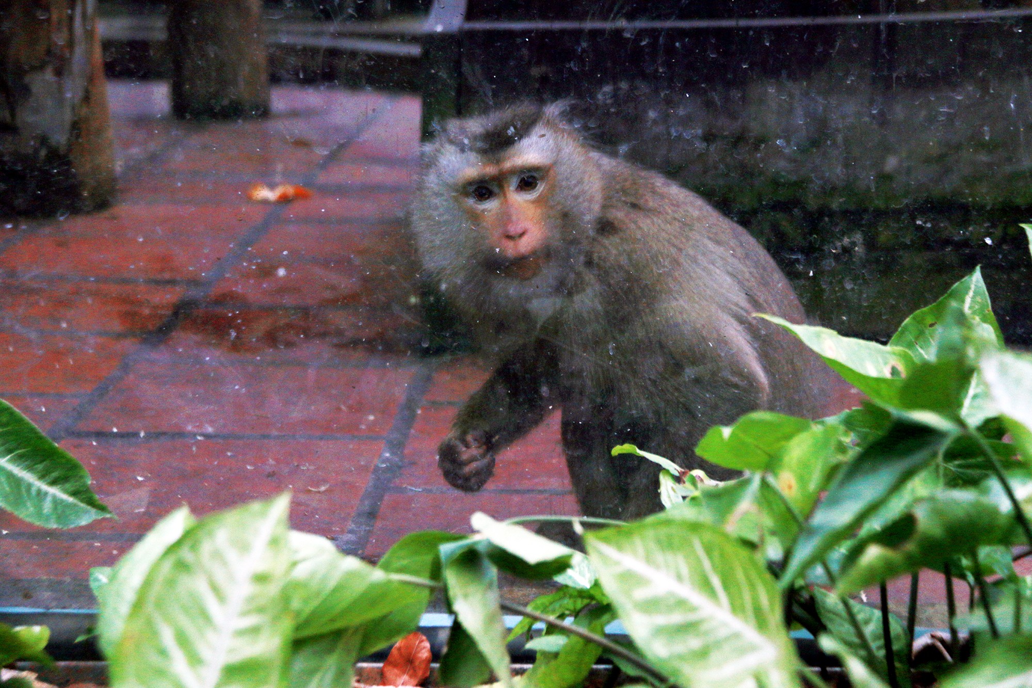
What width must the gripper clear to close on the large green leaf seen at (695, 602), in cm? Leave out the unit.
8.4

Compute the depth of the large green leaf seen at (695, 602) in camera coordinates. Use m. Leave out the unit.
0.823

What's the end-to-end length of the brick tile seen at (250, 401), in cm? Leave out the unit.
32.6

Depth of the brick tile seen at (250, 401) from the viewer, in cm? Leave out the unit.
150.1

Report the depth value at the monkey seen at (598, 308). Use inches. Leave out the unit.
56.2

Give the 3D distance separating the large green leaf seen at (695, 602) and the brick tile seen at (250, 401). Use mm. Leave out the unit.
784

